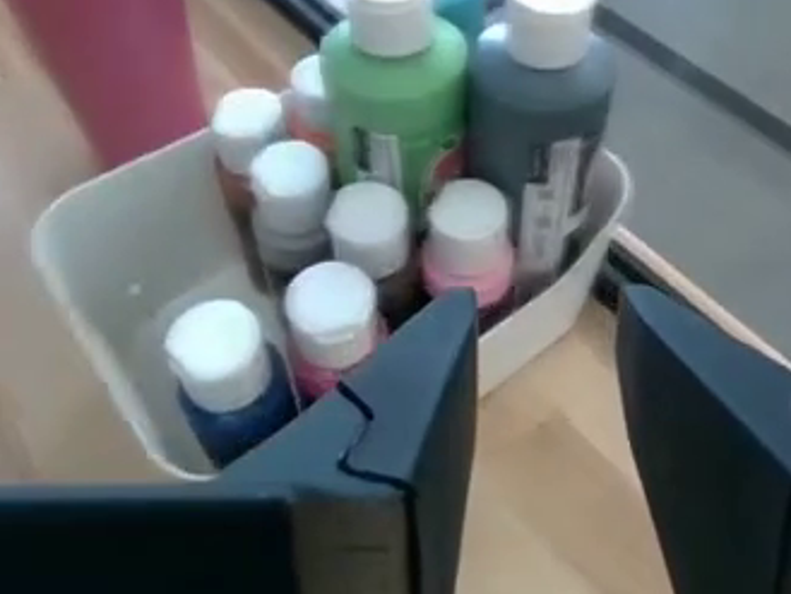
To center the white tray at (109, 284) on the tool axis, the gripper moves 6.5 inches to the left and 3.6 inches down.
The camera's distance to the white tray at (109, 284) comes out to 12.5 inches.
